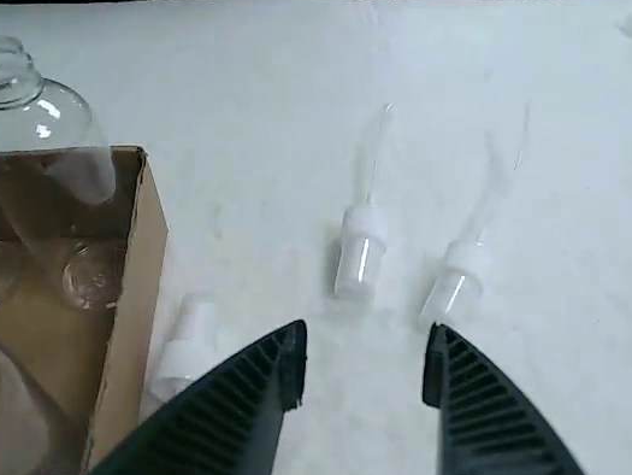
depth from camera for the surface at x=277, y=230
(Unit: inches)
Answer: 10.7 in.
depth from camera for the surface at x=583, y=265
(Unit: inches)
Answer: 10.1 in.
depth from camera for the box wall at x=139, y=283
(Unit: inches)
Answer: 8.4 in.
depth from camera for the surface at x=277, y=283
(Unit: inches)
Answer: 9.9 in.
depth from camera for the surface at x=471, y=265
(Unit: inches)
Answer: 10.0 in.
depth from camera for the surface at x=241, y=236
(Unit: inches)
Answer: 10.6 in.
